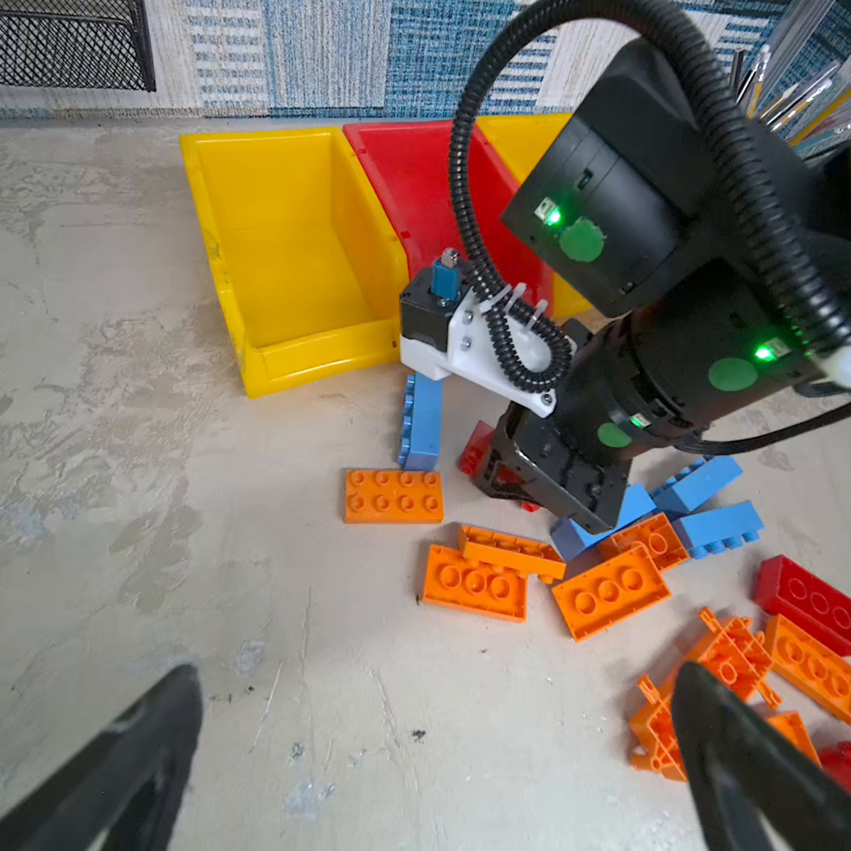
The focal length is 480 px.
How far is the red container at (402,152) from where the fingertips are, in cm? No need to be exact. 41 cm
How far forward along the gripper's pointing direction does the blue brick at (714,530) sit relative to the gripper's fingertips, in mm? 192 mm
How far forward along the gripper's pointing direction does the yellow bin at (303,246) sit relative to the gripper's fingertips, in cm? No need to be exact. 37 cm
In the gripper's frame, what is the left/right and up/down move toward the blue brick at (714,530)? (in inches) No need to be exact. 8 in to the right and 5 in down
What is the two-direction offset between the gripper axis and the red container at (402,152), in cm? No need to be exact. 2 cm to the left and 9 cm up
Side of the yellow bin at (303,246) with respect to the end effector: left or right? left
